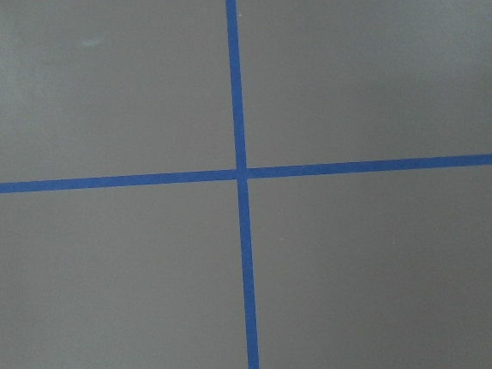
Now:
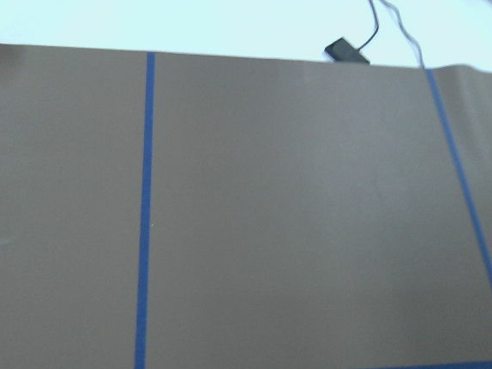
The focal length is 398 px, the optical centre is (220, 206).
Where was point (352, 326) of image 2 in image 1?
[470, 108]
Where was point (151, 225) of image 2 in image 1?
[240, 12]
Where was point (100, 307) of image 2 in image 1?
[197, 101]
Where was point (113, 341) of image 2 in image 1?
[213, 133]
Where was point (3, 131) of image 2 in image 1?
out of view
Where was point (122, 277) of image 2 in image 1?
[214, 70]
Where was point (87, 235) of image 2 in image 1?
[174, 29]
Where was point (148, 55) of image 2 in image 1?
out of view
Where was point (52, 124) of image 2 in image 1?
out of view
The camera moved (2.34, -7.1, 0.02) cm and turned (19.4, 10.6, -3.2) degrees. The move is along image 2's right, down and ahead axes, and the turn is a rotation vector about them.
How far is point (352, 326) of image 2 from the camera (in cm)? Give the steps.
Same point in image 1: (470, 108)
Lens distortion: small
Corrected for the turn = (470, 108) rotated by (-19.4, -10.6, 3.2) degrees = (374, 258)
Shift in y = 258 − 326 = -68 px
Pixels from centre = 258 − 206 = 52 px
Depth = (focal length × move down − pixels from centre × move ahead) / shift = (398 × (-7.1) − 52 × 0.02) / (-68) = (-2825.8 − 1.04) / (-68) = -2826.84 / (-68) = 41.6 cm
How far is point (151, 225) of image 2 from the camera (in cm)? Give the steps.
Same point in image 1: (240, 12)
Lens distortion: small
Corrected for the turn = (240, 12) rotated by (-19.4, -10.6, 3.2) degrees = (173, 159)
Shift in y = 159 − 225 = -66 px
Pixels from centre = 159 − 206 = -47 px
Depth = (focal length × move down − pixels from centre × move ahead) / shift = (398 × (-7.1) − (-47) × 0.02) / (-66) = (-2825.8 − (-0.94)) / (-66) = -2824.86 / (-66) = 42.8 cm
